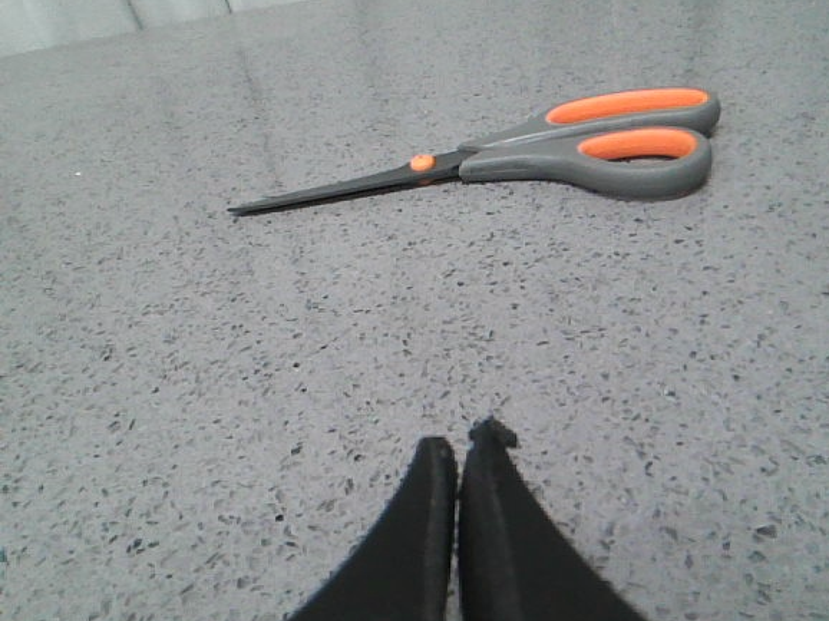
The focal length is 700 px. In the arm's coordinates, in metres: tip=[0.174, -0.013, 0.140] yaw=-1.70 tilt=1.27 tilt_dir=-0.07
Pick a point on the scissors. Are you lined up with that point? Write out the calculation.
Scissors: at (574, 142)
Spot straight below the gripper: (486, 609)
Error right in the picture ≈ 0.041 m
Error up in the picture ≈ 0.183 m
Picture right, in the arm's axes = (cos(yaw), sin(yaw)) = (cos(-1.70), sin(-1.70)) = (-0.129, -0.992)
Picture up, in the arm's axes = (-sin(yaw), cos(yaw)) = (0.992, -0.129)
Move = error right × picture right + error up × picture up = 0.041 × (-0.129, -0.992) + 0.183 × (0.992, -0.129) = (0.176, -0.064) m
Target = tip + move = (0.174, -0.013) + (0.176, -0.064) = (0.350, -0.077) m
Length of the move = √(0.176² + (-0.064)²) = 0.187 m
Lined up (within 0.02 m)? 0.187 ≥ 0.02, so no
